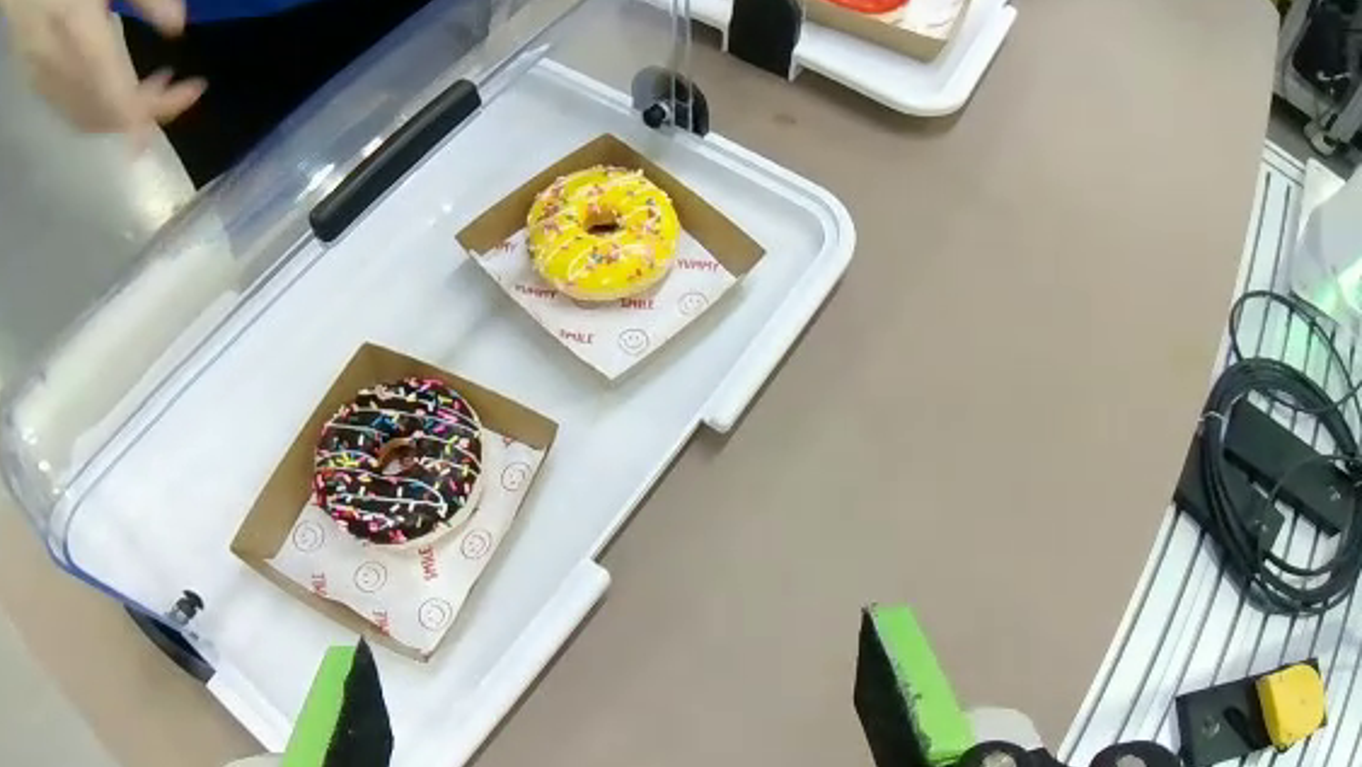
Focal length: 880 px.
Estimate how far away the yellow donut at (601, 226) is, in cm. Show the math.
Real size: about 8.9 cm
Edges: (528, 234), (676, 234)
Apparent size = 676 - 528 = 148 px
Distance = focal length * real size / apparent size = 880 * 8.9 / 148 = 52.9 cm
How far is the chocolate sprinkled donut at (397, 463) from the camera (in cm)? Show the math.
Real size: about 8.7 cm
Edges: (396, 383), (396, 543)
Apparent size = 543 - 383 = 160 px
Distance = focal length * real size / apparent size = 880 * 8.7 / 160 = 47.8 cm
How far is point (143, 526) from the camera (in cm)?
47.4
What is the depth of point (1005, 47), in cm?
63.8
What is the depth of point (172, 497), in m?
0.481
